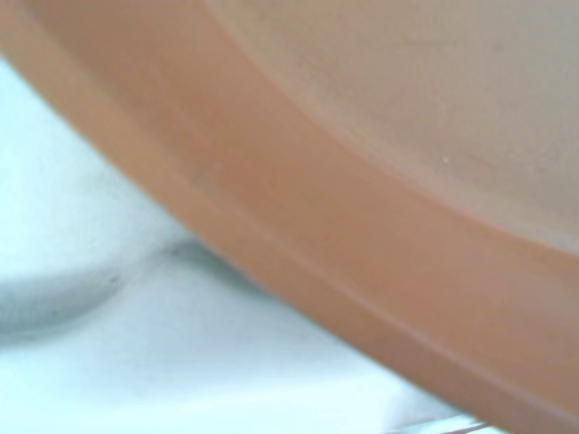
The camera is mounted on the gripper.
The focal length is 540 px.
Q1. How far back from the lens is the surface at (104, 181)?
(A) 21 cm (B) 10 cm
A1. B

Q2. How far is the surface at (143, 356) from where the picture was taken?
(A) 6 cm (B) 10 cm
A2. B

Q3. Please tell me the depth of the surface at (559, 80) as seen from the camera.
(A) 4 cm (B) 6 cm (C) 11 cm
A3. C

